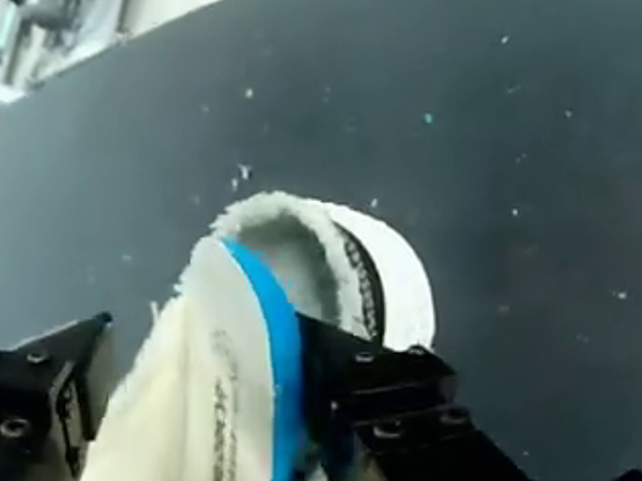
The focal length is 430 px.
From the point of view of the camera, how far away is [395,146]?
158 millimetres

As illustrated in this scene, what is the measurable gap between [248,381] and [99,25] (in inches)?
75.87

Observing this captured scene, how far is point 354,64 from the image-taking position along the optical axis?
0.168 metres

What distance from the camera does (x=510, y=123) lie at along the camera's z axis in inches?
5.37

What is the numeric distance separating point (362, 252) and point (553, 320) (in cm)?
7.1

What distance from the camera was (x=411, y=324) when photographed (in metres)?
0.129

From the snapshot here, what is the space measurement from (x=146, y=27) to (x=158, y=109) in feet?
4.962

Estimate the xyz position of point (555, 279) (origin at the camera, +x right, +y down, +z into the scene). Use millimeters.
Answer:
(78, 15, 127)

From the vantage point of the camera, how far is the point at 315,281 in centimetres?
12.1

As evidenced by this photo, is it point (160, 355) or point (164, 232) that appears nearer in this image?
point (160, 355)

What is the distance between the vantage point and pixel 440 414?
82 millimetres

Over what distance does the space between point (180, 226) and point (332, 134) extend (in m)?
0.093

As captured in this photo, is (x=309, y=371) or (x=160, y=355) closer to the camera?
(x=309, y=371)

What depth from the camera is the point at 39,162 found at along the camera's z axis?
1.029ft

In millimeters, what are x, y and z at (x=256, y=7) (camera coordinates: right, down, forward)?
(-28, -119, 197)

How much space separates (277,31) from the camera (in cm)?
18.9

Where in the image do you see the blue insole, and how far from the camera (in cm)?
(268, 371), 9.4 cm

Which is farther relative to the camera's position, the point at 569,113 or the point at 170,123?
the point at 170,123
